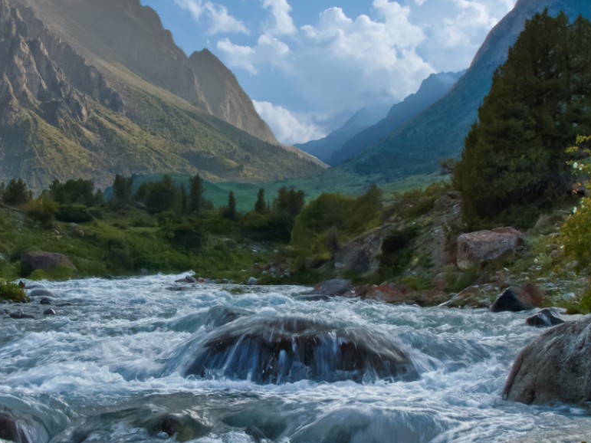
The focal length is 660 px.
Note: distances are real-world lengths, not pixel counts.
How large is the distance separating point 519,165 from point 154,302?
60.5 feet

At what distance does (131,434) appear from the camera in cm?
856

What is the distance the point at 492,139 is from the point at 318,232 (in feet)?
67.9

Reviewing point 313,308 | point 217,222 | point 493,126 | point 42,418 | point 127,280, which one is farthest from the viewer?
point 217,222

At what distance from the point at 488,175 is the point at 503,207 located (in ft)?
5.69

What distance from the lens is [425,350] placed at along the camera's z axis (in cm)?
1374

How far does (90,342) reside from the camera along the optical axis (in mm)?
15763

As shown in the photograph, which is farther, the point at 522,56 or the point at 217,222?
the point at 217,222

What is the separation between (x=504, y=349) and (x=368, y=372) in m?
3.28

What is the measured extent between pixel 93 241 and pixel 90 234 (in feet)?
3.97

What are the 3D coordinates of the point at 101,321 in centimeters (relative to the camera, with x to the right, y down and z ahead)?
(-609, 310, 2015)

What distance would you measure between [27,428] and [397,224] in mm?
34102

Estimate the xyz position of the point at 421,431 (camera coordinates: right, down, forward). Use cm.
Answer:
(150, 258, 850)

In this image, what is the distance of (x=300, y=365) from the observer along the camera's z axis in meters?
12.4

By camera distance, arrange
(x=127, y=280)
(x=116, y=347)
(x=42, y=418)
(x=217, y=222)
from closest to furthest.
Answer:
(x=42, y=418), (x=116, y=347), (x=127, y=280), (x=217, y=222)

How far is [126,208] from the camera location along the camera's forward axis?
248ft

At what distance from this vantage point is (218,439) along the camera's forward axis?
8397 millimetres

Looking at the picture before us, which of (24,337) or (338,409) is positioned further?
(24,337)

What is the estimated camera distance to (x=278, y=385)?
38.7ft

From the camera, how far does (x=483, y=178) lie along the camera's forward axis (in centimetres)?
3346

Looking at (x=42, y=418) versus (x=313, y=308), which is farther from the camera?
(x=313, y=308)

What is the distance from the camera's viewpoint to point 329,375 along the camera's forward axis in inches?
480

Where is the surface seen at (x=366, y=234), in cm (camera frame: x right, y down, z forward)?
(434, 80, 4307)
